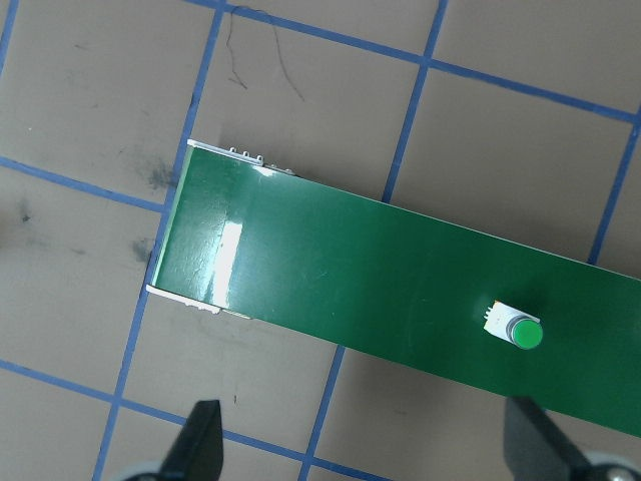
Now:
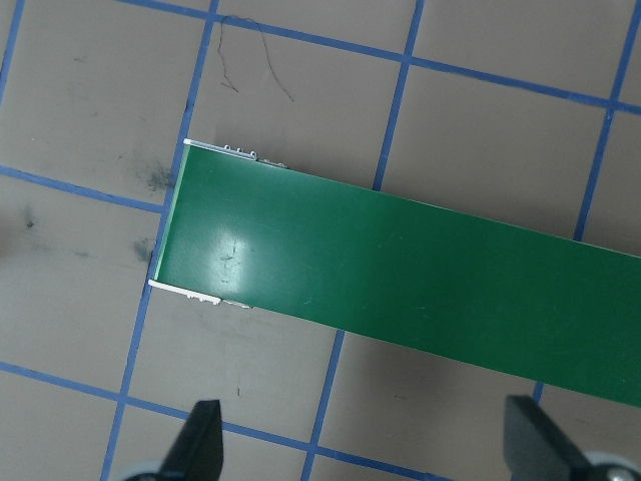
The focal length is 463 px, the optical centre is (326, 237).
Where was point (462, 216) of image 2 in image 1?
[476, 235]
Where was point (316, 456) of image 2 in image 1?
[312, 467]
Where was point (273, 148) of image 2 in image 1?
[281, 150]
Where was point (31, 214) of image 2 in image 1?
[27, 208]
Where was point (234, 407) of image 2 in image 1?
[230, 414]
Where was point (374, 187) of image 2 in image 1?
[383, 198]
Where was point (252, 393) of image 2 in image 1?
[249, 401]
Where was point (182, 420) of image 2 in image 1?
[176, 424]
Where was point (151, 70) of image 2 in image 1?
[156, 61]
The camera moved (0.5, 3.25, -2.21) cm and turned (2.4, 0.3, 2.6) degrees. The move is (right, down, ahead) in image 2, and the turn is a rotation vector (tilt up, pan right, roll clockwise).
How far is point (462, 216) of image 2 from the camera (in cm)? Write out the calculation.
Same point in image 1: (476, 235)
Lens distortion: small
Without the rotation = (476, 235) rotated by (-2.4, -0.3, -2.6) degrees = (474, 248)
Shift in y = 248 - 216 = 32 px
Pixels from centre = 248 - 237 = 11 px
Depth = (focal length * move down - pixels from centre * move ahead) / shift = (463 * 3.25 - 11 * (-2.21)) / 32 = (1504.75 - (-24.31)) / 32 = 1529.06 / 32 = 47.8 cm
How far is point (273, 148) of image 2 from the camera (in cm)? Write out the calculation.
Same point in image 1: (281, 150)
Lens distortion: small
Without the rotation = (281, 150) rotated by (-2.4, -0.3, -2.6) degrees = (275, 172)
Shift in y = 172 - 148 = 24 px
Pixels from centre = 172 - 237 = -65 px
Depth = (focal length * move down - pixels from centre * move ahead) / shift = (463 * 3.25 - (-65) * (-2.21)) / 24 = (1504.75 - 143.65) / 24 = 1361.1 / 24 = 56.7 cm
